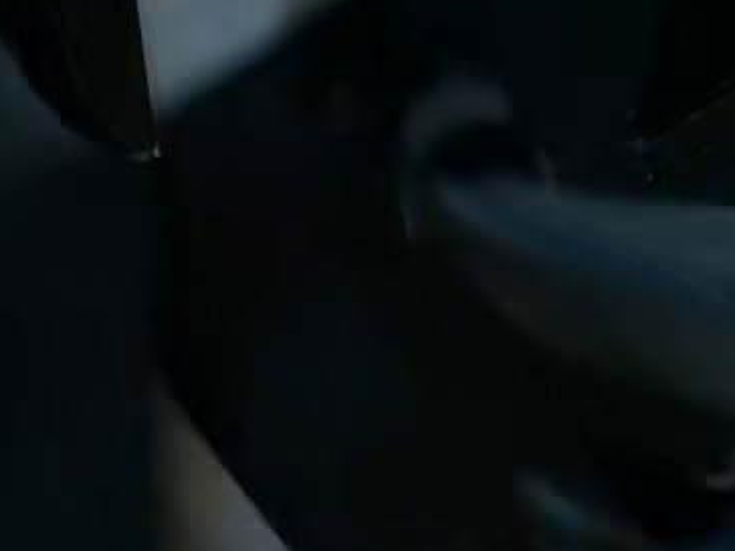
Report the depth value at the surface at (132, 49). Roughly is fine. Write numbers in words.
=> Four inches
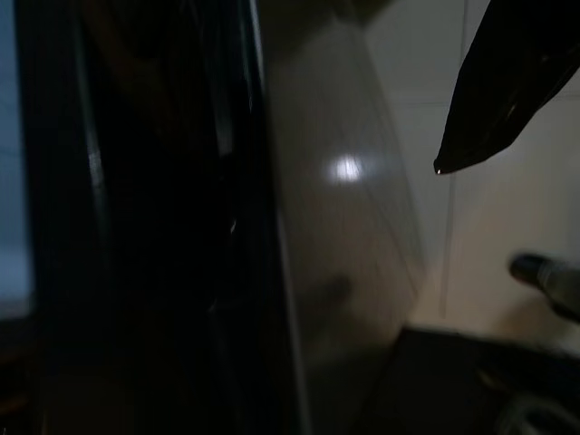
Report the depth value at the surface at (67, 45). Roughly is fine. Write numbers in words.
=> Three inches
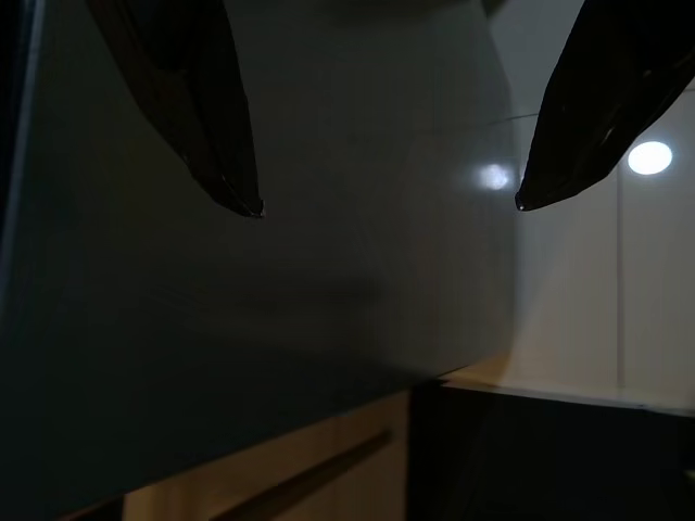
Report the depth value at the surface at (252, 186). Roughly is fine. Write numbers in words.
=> Four inches
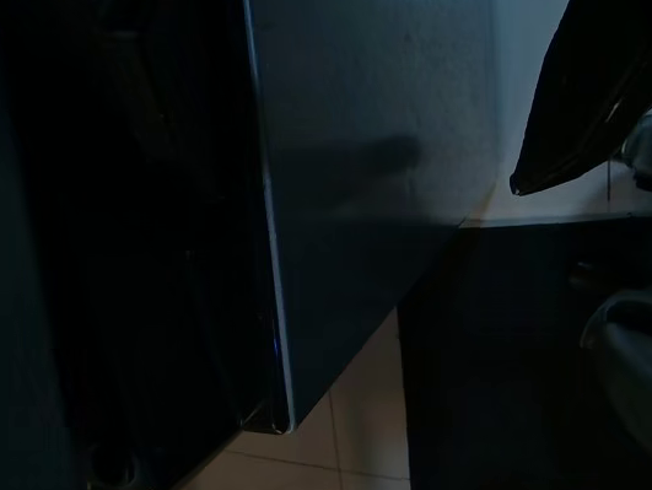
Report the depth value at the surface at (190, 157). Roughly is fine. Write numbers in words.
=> Three inches
